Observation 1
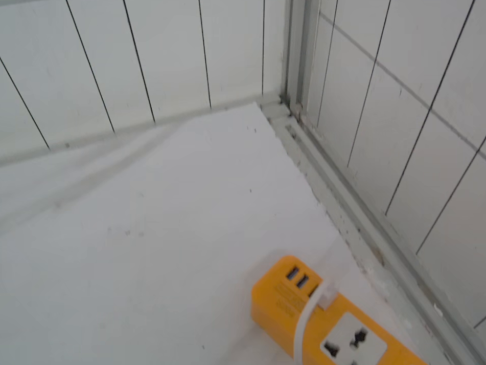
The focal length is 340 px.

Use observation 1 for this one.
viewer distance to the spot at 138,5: 36.4 centimeters
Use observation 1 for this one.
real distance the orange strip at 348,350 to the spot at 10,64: 39.8 centimeters
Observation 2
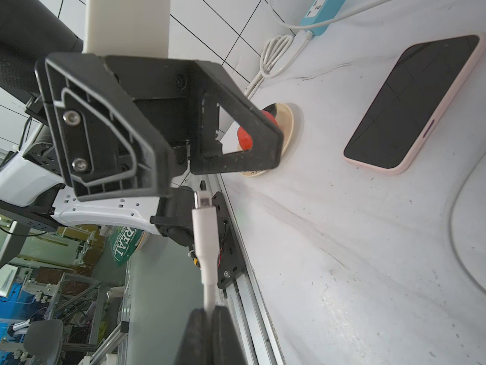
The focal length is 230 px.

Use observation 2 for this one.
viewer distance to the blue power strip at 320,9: 47.2 centimeters
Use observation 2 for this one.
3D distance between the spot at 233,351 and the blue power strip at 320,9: 55.8 centimeters
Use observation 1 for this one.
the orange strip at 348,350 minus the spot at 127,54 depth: -17.8 centimeters
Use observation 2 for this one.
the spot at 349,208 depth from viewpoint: 30.6 centimeters
